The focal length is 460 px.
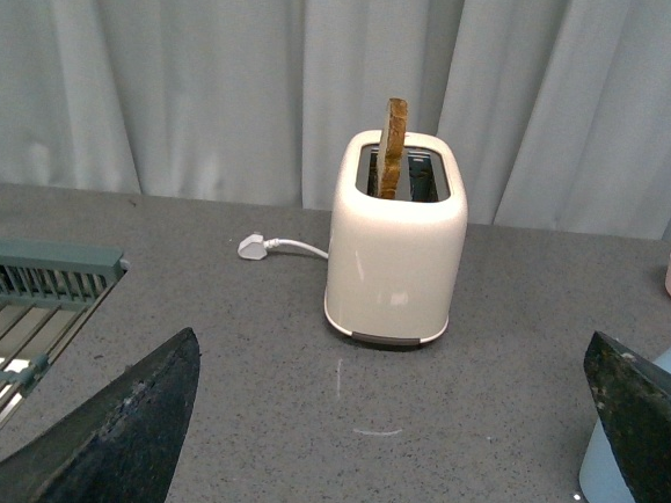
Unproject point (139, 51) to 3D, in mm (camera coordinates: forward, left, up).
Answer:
(659, 276, 281)

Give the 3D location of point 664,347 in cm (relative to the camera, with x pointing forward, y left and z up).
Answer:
(50.3, -36.9, -10.7)

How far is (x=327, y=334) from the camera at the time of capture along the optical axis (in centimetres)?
50.1

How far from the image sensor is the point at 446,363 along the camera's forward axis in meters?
0.473

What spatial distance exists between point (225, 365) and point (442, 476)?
8.93 inches

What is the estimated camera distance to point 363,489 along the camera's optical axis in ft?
1.165

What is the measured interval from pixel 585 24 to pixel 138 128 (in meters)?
0.636

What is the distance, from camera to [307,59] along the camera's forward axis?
0.628 meters

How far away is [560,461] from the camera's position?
1.251 feet

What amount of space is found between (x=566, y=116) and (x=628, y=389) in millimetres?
622

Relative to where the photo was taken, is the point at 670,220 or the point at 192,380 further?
the point at 670,220

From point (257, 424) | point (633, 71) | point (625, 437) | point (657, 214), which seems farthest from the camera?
point (657, 214)

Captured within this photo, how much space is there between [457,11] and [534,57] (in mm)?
118

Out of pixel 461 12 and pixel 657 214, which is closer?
pixel 461 12

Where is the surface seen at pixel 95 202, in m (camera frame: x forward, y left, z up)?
(0.741, 0.381, 0.078)

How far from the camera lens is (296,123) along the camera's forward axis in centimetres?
69.3

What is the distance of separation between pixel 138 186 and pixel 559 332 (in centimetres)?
66.2

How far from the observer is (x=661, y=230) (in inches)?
27.40

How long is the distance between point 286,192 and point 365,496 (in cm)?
50.0

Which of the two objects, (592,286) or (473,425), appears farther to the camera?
(592,286)

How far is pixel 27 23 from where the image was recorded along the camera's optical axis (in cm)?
65.3

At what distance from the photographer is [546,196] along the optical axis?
0.681 meters

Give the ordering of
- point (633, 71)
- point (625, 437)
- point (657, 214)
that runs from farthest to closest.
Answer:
point (657, 214)
point (633, 71)
point (625, 437)
